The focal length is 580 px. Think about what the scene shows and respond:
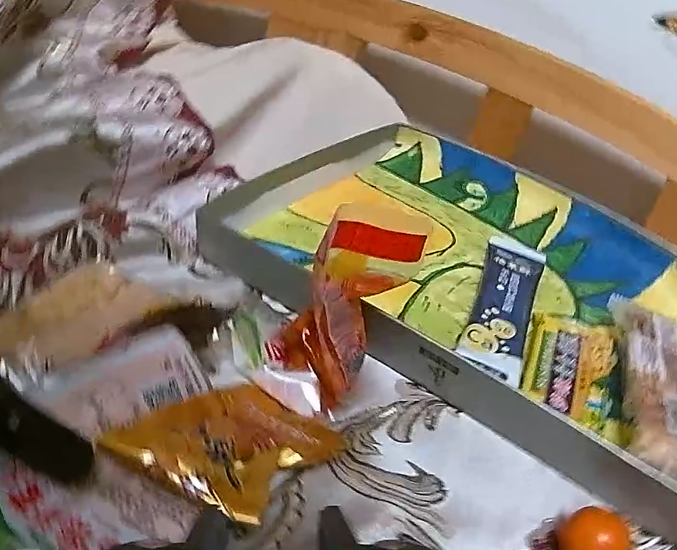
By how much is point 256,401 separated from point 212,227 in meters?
0.15

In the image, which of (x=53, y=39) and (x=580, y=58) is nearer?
(x=53, y=39)

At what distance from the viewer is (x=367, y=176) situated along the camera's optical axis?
50.5cm

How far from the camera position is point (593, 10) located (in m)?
0.52

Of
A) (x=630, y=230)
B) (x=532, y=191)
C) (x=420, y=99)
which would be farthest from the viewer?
(x=420, y=99)

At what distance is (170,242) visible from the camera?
37.2 cm

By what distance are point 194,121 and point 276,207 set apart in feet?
0.34

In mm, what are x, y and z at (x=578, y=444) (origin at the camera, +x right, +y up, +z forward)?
(117, -76, 257)

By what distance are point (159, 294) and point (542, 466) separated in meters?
0.21

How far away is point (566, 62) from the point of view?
0.50m

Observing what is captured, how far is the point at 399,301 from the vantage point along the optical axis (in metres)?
0.37

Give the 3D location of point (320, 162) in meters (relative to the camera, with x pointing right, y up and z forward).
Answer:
(-0.013, 0.090, 0.465)

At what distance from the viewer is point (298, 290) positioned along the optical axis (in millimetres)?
340

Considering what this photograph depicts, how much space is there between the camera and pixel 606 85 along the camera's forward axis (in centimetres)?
47.8

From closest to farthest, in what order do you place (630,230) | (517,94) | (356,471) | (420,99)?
1. (356,471)
2. (630,230)
3. (517,94)
4. (420,99)

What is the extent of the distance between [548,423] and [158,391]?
18.1 cm

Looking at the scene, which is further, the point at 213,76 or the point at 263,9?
the point at 263,9

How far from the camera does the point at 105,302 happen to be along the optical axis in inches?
11.16

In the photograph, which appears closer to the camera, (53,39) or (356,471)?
(356,471)

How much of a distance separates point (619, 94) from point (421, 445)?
0.39 m

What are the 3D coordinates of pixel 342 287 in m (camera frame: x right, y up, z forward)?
(0.002, -0.005, 0.264)

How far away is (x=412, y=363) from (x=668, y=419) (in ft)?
0.47

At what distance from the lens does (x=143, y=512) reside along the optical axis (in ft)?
0.58
